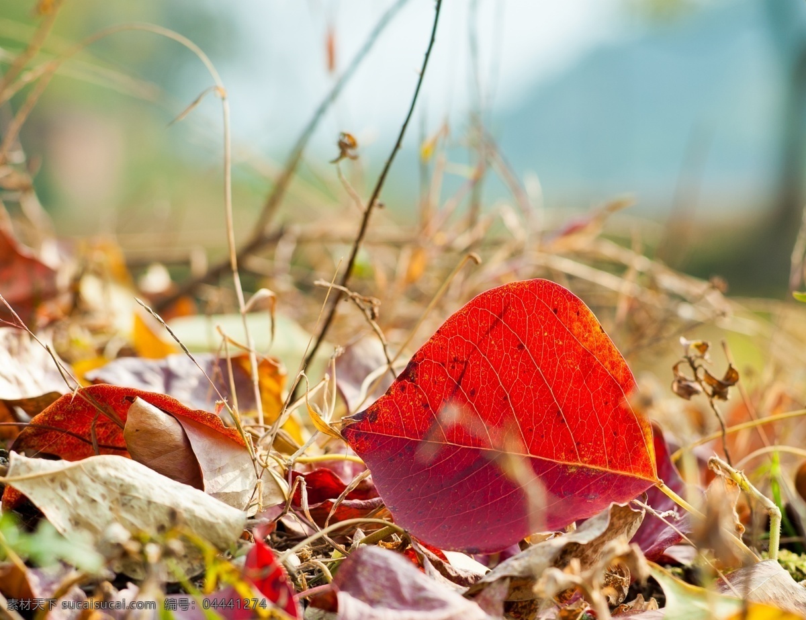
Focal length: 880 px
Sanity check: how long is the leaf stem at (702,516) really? Roughly 26 millimeters
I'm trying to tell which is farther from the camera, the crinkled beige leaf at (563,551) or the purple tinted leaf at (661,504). The purple tinted leaf
